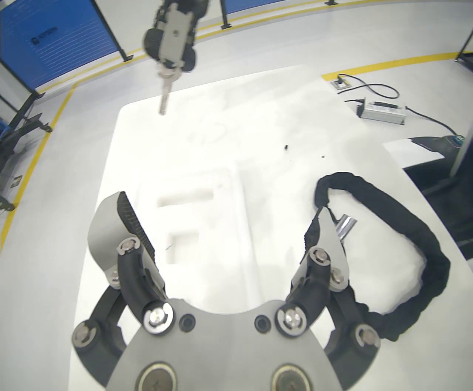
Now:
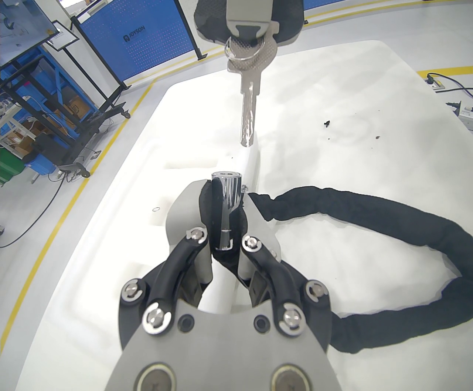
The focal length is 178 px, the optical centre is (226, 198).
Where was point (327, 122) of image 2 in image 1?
[286, 146]
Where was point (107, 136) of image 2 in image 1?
[26, 156]
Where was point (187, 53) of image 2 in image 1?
[109, 54]
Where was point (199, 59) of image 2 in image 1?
[125, 61]
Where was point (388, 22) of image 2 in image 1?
[301, 27]
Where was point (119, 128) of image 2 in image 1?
[40, 145]
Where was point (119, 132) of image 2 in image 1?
[41, 150]
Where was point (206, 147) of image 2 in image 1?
[197, 181]
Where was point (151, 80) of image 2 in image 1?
[69, 85]
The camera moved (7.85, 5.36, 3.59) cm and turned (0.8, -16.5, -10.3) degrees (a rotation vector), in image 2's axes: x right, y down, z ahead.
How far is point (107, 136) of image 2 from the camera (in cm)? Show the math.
Match in image 1: (26, 156)
Lens distortion: too large to triangulate
Depth ≈ 217.5 cm
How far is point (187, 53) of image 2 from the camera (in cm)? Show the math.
Match in image 1: (109, 54)
Lens distortion: too large to triangulate
Depth ≈ 261.2 cm
